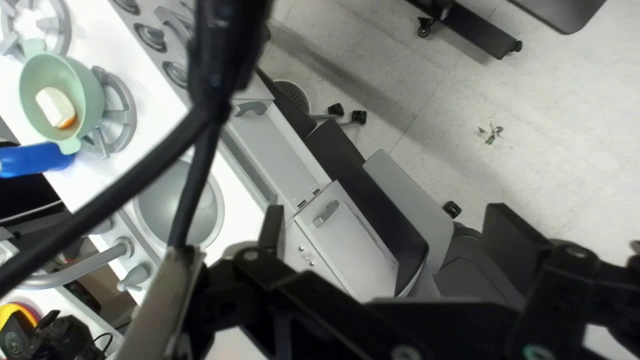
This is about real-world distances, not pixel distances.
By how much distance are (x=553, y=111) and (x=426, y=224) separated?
0.82 meters

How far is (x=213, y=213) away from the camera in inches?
21.86

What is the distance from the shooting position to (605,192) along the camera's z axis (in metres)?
1.23

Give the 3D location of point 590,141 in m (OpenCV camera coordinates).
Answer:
(0.897, -0.129, 1.212)

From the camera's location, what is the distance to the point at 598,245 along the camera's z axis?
1.27 meters

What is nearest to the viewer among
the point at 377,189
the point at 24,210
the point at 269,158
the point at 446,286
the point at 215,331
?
the point at 215,331

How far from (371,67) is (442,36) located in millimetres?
260

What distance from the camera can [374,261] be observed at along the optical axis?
779 mm

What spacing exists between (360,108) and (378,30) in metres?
0.28

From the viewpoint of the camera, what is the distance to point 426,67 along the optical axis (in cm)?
128.8

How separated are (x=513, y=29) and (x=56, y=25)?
1.24 meters

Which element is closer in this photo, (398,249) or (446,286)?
(398,249)

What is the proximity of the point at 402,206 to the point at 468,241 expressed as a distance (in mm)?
467

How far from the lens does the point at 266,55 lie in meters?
1.43

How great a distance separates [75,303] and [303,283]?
3.826 feet

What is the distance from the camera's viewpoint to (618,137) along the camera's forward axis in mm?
1190

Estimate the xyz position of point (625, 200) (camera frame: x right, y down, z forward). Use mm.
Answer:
(1019, 69, 1222)

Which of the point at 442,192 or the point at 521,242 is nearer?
the point at 521,242

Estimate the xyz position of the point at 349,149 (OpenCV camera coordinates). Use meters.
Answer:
(0.076, -0.077, 0.925)

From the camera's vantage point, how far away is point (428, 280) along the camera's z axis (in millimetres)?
730

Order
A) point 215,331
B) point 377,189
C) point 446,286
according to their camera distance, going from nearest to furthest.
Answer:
point 215,331 → point 377,189 → point 446,286

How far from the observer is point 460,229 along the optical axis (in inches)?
45.94

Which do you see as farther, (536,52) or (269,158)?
(536,52)
